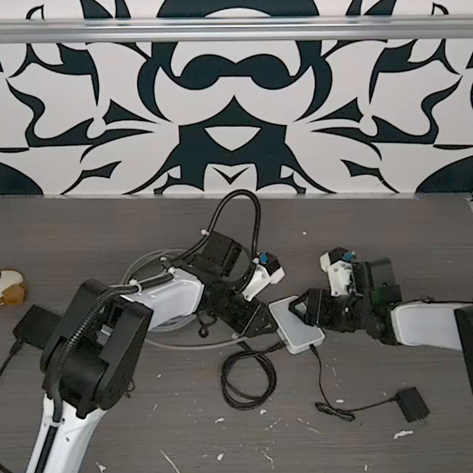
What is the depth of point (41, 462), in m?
0.617
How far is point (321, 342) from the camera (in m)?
0.990
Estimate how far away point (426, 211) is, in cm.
127.0
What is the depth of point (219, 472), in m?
0.860
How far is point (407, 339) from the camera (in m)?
0.746
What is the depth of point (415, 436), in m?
0.887
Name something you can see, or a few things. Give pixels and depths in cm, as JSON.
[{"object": "brown white round toy", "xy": [8, 288], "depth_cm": 104.0}]
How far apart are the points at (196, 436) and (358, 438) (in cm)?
27.1
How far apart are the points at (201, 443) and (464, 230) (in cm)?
78.4
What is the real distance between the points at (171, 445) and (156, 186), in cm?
62.3
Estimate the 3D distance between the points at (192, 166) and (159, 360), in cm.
48.0
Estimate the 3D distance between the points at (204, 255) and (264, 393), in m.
0.268
